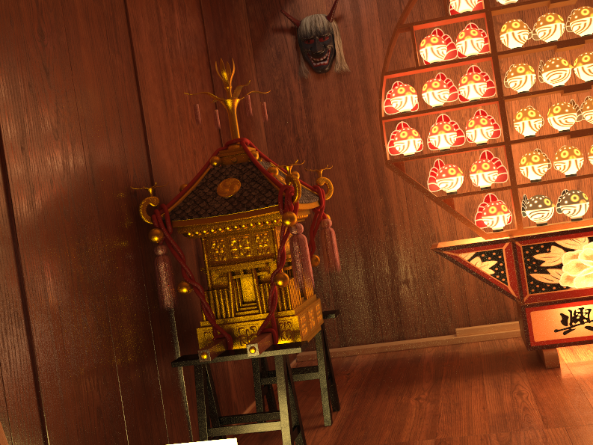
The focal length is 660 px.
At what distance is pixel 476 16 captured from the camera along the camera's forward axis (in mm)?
3221

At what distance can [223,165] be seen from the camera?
8.33 ft

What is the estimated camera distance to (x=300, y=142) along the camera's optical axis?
4.06 m

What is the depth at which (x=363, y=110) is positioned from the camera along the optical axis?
13.0ft

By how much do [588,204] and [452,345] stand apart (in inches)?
45.6

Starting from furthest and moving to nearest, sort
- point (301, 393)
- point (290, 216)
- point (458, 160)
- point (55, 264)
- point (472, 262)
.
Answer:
point (458, 160) > point (301, 393) > point (472, 262) > point (290, 216) > point (55, 264)

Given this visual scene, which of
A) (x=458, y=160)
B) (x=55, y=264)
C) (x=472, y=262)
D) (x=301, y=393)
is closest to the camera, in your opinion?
(x=55, y=264)

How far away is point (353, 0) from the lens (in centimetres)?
394

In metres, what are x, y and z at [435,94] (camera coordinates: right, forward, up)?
(0.69, 3.23, 0.64)

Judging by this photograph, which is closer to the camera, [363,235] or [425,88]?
[425,88]

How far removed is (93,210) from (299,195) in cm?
65

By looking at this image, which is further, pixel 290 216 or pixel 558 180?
pixel 558 180

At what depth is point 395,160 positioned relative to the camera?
3.30 m

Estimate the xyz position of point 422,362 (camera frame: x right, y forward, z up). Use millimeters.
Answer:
(675, 3497, -747)

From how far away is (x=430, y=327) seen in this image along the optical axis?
3.92m

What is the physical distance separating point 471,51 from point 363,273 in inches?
58.4

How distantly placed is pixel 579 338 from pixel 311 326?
137cm

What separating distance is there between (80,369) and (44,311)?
0.76ft

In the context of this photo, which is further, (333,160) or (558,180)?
(333,160)

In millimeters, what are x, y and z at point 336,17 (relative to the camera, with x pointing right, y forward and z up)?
(244, 3968, 1239)

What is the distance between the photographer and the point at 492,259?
122 inches

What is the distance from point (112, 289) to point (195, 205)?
43cm

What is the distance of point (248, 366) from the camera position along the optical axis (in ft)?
10.7
